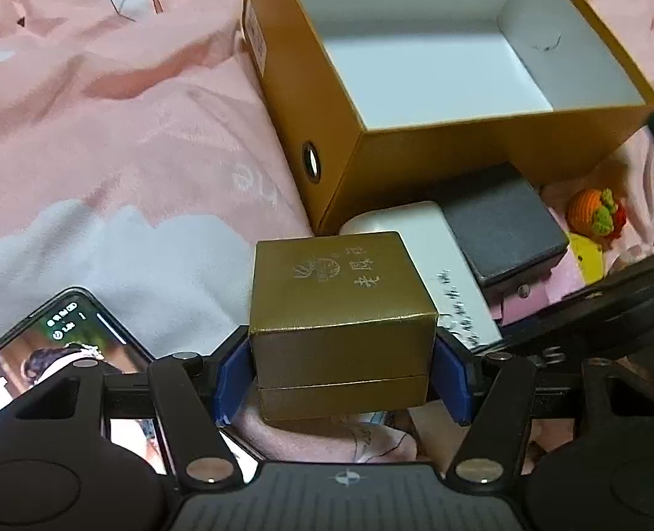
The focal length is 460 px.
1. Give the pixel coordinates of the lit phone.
(50, 358)
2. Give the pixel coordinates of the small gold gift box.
(339, 309)
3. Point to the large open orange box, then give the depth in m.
(443, 51), 0.410 meters
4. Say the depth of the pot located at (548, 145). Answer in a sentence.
No pot in view, so I can't say.
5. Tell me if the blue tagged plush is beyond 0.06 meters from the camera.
I can't answer that: there isn't a blue tagged plush in the photo.
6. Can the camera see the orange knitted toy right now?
Yes.
